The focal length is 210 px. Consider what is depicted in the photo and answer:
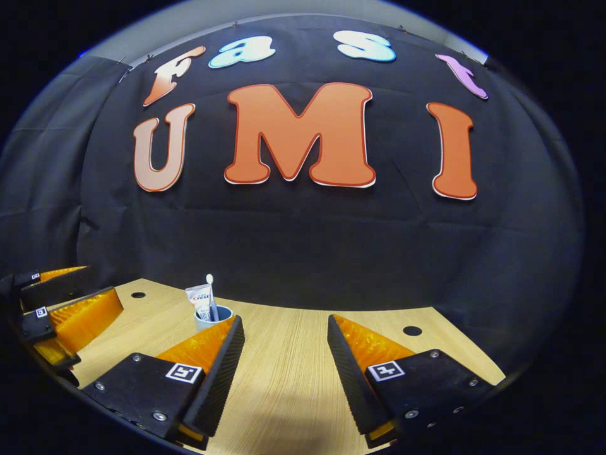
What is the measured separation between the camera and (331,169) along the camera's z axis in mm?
404

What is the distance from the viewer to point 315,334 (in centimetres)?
40.2

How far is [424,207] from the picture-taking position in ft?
1.325

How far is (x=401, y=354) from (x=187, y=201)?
53.4 centimetres

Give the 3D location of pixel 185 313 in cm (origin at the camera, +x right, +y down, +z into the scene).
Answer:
(-30.9, 26.1, 42.9)

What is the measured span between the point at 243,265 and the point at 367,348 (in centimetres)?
43.6

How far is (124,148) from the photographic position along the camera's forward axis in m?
0.442

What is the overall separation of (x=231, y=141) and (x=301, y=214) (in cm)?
25.1

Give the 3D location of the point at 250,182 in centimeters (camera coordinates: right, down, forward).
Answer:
(-11.3, -11.4, 42.6)

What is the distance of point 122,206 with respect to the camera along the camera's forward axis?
1.586 feet

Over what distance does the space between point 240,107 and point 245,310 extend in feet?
1.914

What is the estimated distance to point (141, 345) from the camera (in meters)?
0.241

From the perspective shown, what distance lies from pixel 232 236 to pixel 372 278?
0.361 metres

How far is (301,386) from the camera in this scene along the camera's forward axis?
0.759 feet

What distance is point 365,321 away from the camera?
18.05 inches

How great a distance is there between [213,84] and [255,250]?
20.32 inches

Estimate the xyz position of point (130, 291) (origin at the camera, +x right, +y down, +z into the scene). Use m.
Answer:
(-0.570, 0.244, 0.463)

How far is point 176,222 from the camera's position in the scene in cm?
47.4
